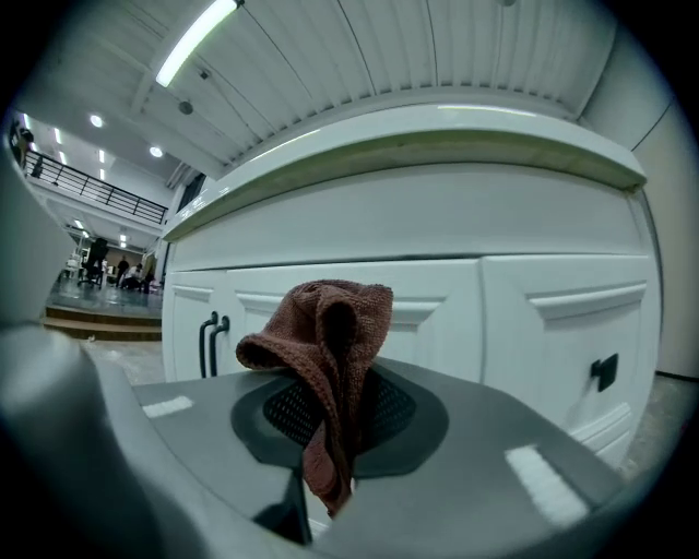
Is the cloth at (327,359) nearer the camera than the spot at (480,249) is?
Yes.

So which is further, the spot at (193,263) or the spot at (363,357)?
The spot at (193,263), by depth.

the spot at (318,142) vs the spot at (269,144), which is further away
The spot at (269,144) is more distant.

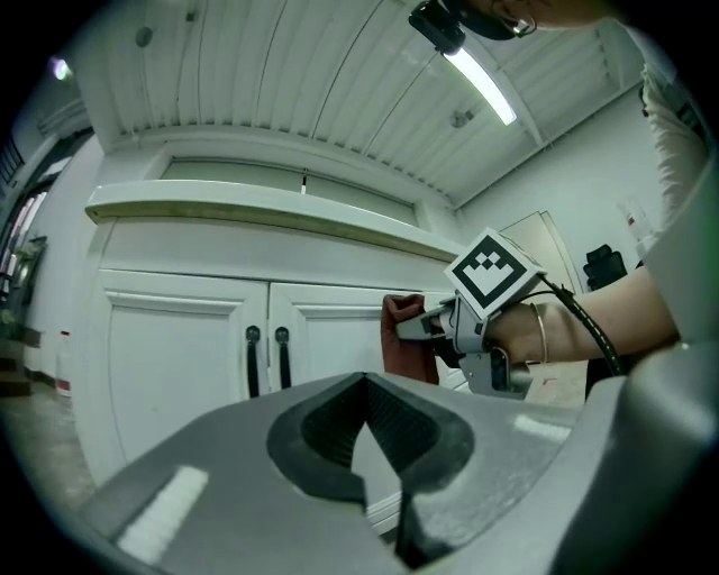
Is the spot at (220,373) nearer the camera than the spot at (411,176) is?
Yes.

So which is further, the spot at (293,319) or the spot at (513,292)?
The spot at (293,319), by depth.

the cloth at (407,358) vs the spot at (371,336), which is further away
The spot at (371,336) is more distant.

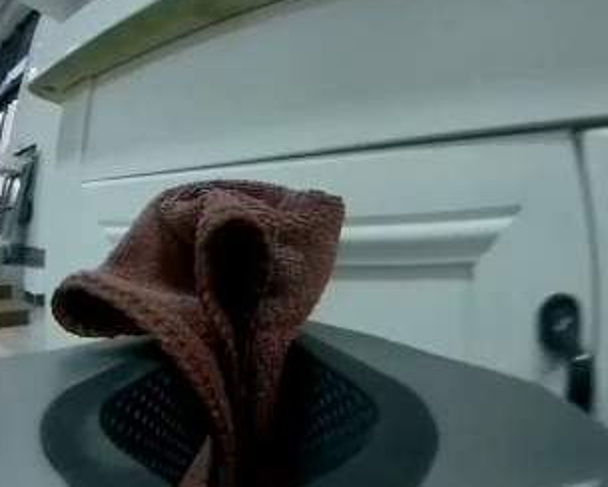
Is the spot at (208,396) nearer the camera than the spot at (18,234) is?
Yes.

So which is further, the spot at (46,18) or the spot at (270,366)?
The spot at (46,18), by depth.

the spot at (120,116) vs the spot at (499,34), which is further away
The spot at (120,116) is more distant.

